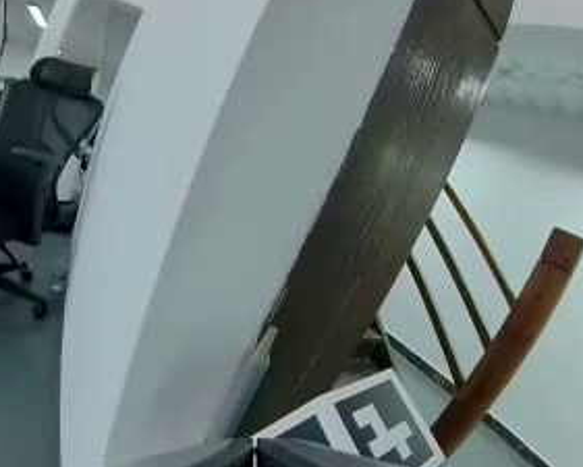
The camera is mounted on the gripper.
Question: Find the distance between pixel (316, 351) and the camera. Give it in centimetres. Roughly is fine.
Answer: 29

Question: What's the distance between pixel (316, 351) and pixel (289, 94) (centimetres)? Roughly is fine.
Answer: 23

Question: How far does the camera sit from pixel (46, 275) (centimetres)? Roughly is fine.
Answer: 140

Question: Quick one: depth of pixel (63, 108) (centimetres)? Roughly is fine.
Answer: 117

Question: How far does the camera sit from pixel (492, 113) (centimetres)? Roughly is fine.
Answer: 273

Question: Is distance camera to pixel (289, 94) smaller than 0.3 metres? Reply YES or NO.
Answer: YES

